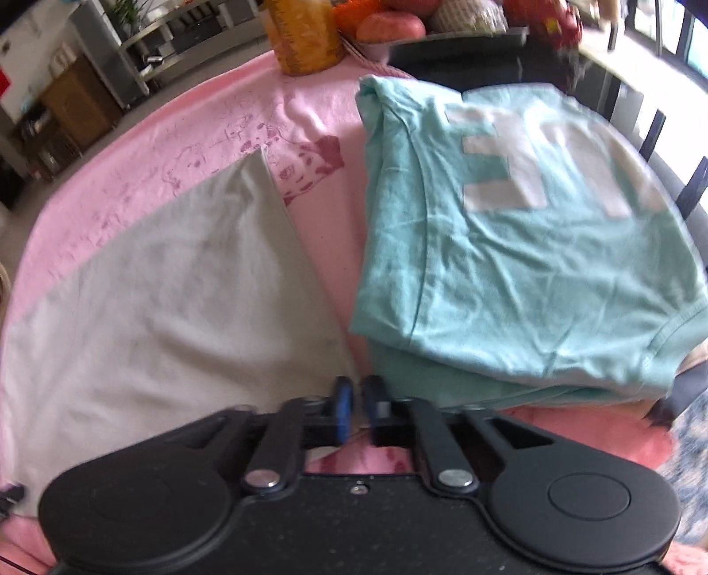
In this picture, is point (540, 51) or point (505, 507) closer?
point (505, 507)

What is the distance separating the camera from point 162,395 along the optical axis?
18.3cm

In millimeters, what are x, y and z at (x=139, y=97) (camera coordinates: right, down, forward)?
(-1447, -1361, 1459)

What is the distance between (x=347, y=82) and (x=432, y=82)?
0.106 metres

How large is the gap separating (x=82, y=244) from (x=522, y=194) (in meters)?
0.444

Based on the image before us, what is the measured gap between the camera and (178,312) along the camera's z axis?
20.9 cm

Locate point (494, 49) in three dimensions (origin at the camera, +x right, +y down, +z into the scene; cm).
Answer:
(16.8, -32.5, 29.7)

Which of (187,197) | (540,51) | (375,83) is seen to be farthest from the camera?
(540,51)

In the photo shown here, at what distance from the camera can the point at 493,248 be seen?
5.68 inches

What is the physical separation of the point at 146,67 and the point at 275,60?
1929 mm

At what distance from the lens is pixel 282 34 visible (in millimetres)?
282

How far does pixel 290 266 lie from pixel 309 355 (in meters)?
0.060

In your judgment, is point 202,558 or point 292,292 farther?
point 292,292

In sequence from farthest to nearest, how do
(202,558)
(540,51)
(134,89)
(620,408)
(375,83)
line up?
(134,89) → (540,51) → (375,83) → (620,408) → (202,558)

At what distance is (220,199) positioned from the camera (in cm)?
23.9

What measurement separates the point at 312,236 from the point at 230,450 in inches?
6.57

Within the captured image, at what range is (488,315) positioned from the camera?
0.448 feet

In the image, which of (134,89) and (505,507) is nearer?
(505,507)

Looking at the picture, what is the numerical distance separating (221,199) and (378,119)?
0.453 feet

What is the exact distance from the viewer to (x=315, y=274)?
19.8 centimetres

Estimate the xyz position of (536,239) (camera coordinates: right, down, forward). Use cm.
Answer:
(8.4, -3.3, 14.2)

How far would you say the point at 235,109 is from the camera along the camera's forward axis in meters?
0.330

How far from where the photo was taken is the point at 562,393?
122 millimetres
